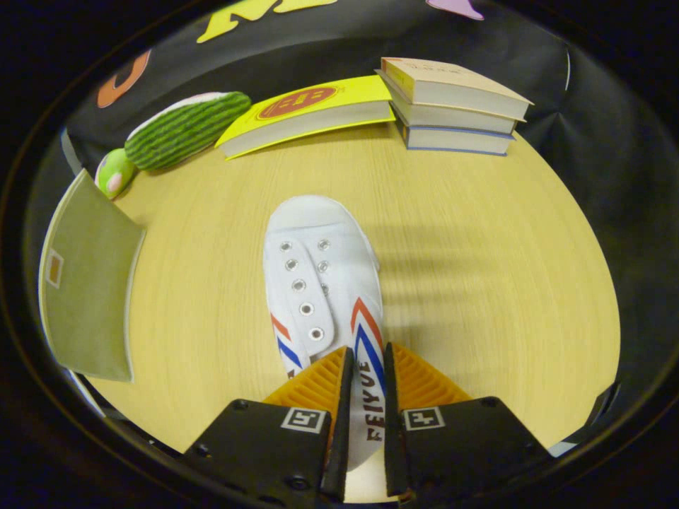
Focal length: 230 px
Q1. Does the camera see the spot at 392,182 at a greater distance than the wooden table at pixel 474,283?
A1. Yes

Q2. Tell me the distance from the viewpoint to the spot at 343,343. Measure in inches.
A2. It's 5.4 in away.

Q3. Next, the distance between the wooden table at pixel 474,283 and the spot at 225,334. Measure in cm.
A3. My estimate is 23.3 cm.

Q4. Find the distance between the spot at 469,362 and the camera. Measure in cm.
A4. 14.3 cm from the camera.

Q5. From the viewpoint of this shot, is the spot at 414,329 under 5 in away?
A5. No

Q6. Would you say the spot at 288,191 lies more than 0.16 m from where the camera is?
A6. Yes

